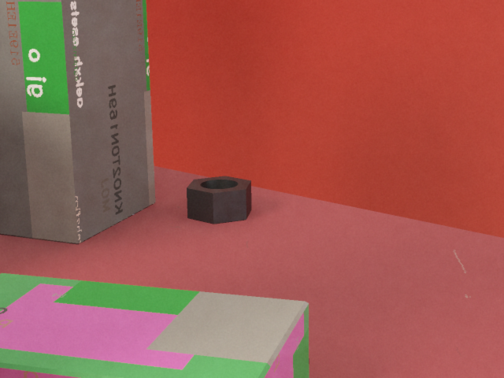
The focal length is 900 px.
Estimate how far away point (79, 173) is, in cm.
35.1
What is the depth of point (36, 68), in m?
0.34
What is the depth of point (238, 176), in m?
0.79
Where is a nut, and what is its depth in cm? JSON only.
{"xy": [219, 199], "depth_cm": 37.6}
